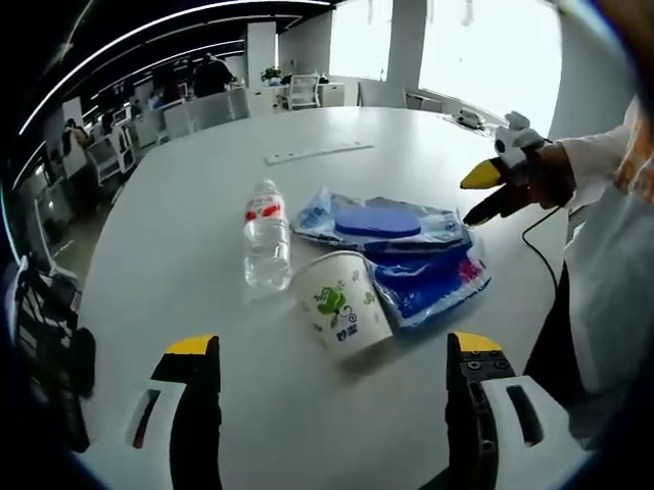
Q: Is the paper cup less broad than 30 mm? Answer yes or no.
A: No.
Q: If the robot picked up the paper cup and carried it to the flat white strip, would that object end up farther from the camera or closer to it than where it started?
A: farther
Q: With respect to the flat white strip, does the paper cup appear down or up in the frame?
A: down
